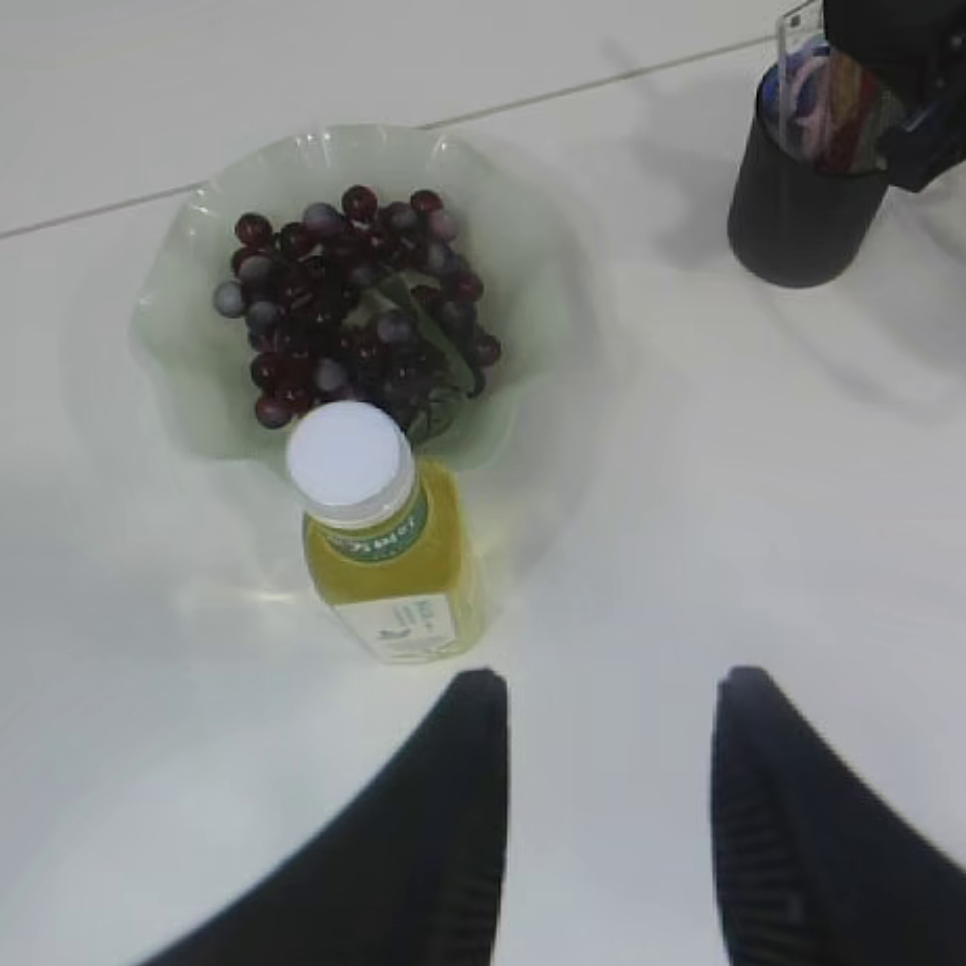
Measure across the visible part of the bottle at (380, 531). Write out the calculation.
Real size ≈ 6.0 cm
Opposite edges: (304, 550), (459, 513)
Size in the image = √((459 - 304)² + (550 - 513)²) = 159 px
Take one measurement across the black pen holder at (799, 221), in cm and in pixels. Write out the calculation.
Real size ≈ 8.1 cm
Opposite edges: (742, 164), (855, 250)
Size in the image = √((855 - 742)² + (250 - 164)²) = 142 px
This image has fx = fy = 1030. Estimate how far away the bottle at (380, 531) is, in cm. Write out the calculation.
Depth = focal length · real size / size in the image = 1030 · 6.0 / 159 = 38.9 cm
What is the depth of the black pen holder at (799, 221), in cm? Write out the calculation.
Depth = focal length · real size / size in the image = 1030 · 8.1 / 142 = 58.8 cm
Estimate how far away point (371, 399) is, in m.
0.517
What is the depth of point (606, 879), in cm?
48.2
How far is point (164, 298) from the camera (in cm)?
53.5
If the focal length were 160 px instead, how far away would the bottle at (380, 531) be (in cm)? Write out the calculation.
Depth = focal length · real size / size in the image = 160 · 6.0 / 159 = 6.0 cm
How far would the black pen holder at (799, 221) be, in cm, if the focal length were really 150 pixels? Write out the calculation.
Depth = focal length · real size / size in the image = 150 · 8.1 / 142 = 8.6 cm
